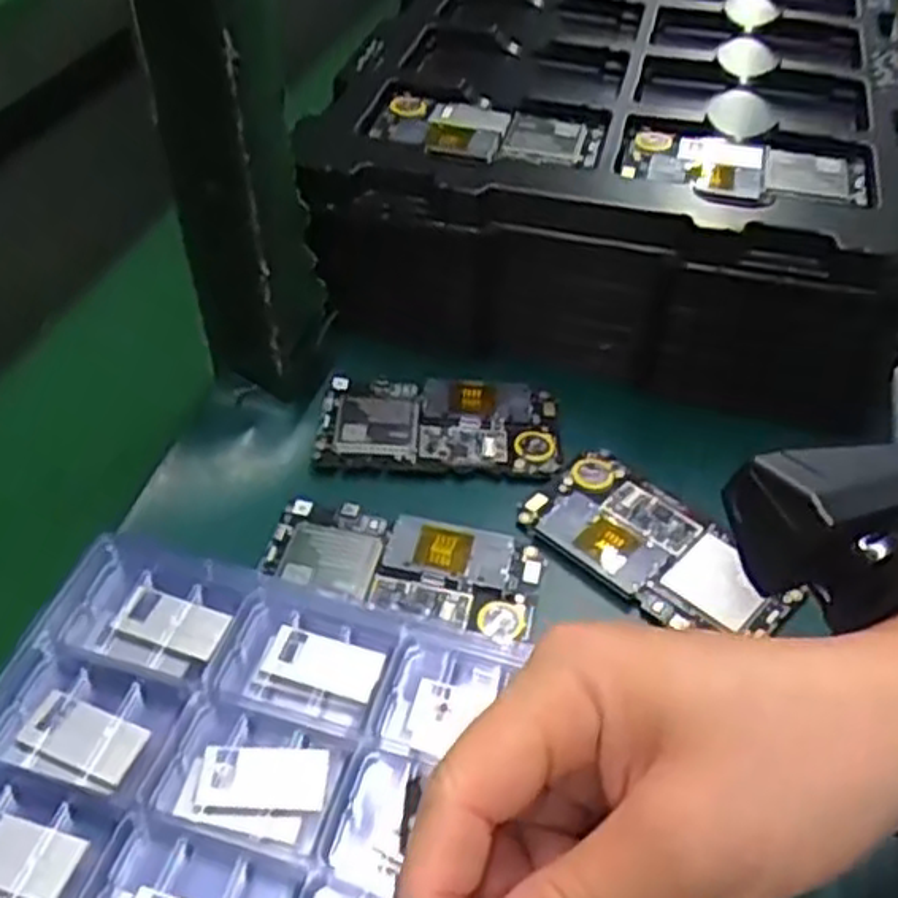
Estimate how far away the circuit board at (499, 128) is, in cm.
50.5
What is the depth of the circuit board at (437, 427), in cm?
48.9
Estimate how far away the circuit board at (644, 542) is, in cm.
43.3
